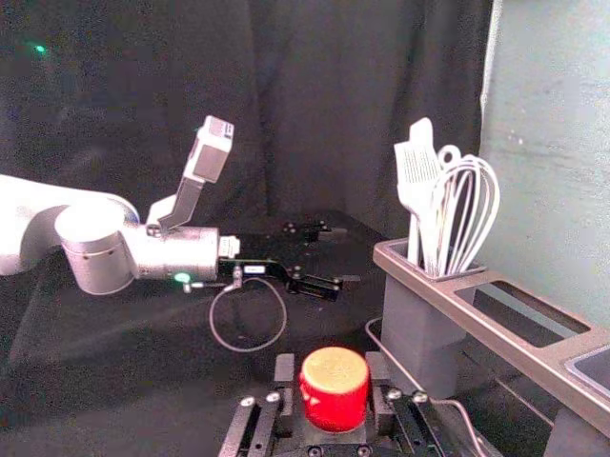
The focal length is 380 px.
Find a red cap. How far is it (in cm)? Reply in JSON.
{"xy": [334, 378], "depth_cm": 13.9}
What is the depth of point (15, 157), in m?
0.665
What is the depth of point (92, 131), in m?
0.686
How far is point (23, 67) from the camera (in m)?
0.620
